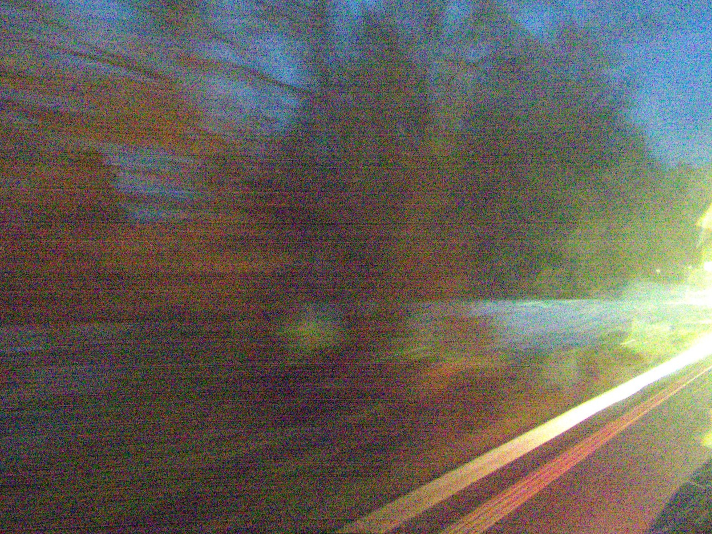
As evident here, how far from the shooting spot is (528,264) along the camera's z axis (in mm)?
31787

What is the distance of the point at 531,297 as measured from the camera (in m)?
23.9

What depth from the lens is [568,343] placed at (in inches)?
376

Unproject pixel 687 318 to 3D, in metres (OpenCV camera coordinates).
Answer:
(8.89, 1.32, 12.10)

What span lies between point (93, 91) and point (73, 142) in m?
0.59

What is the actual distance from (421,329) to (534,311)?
10618 mm

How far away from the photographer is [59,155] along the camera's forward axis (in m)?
2.78

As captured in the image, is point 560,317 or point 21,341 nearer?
point 21,341

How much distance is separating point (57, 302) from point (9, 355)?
14.4 metres

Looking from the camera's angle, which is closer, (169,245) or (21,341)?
(169,245)

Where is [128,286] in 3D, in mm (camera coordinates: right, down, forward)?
(-1448, 120, 2778)

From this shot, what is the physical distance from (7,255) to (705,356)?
9.37 meters

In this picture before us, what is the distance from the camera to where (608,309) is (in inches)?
618

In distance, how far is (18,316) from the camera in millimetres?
2409

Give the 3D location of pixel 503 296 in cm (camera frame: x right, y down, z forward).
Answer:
(821, 155, 2477)

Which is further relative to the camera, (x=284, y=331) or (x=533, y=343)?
(x=533, y=343)

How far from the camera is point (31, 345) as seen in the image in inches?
193

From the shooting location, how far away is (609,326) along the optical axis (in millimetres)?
12076

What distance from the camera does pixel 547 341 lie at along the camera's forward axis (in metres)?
10.2

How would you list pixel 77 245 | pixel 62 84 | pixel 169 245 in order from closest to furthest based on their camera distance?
pixel 62 84
pixel 77 245
pixel 169 245

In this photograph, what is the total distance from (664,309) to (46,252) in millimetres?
17901

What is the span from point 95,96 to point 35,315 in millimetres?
1270

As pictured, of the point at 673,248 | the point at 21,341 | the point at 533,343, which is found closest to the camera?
the point at 21,341
